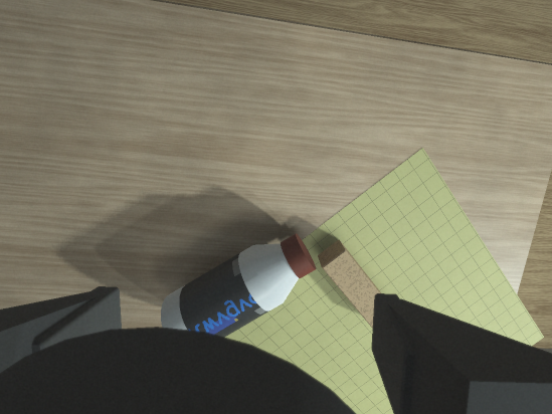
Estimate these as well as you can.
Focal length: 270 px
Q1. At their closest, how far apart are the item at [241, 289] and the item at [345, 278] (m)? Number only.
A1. 0.006

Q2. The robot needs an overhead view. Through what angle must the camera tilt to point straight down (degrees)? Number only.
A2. 16

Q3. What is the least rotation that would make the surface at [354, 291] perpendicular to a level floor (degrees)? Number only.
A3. 90

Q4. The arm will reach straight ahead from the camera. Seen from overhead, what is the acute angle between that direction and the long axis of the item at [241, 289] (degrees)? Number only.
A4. 60

